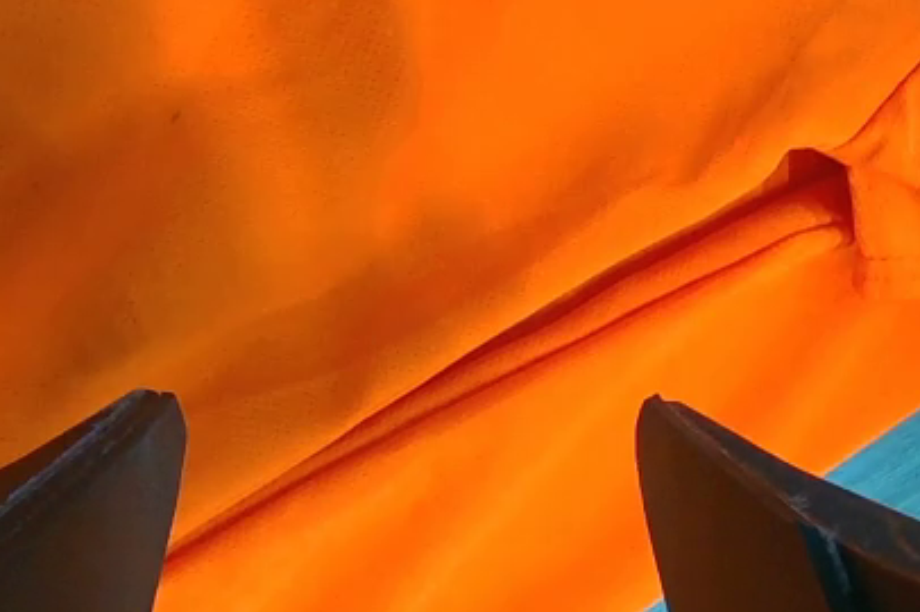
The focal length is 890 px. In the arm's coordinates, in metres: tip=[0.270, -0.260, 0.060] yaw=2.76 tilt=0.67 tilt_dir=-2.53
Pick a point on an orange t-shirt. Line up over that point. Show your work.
Orange t-shirt: at (479, 105)
Spot straight below the gripper: (338, 341)
Offset right in the picture ≈ 0.030 m
Offset up in the picture ≈ 0.046 m
Picture right, in the arm's axes = (cos(yaw), sin(yaw)) = (cos(2.76), sin(2.76)) = (-0.928, 0.372)
Picture up, in the arm's axes = (-sin(yaw), cos(yaw)) = (-0.372, -0.928)
Move = offset right × picture right + offset up × picture up = 0.030 × (-0.928, 0.372) + 0.046 × (-0.372, -0.928) = (-0.045, -0.032) m
New position = tip + move = (0.270, -0.260) + (-0.045, -0.032) = (0.225, -0.292) m
Length of the move = √((-0.045)² + (-0.032)²) = 0.055 m
Lined up to begin with (within 0.02 m)? 0.055 ≥ 0.02, so no
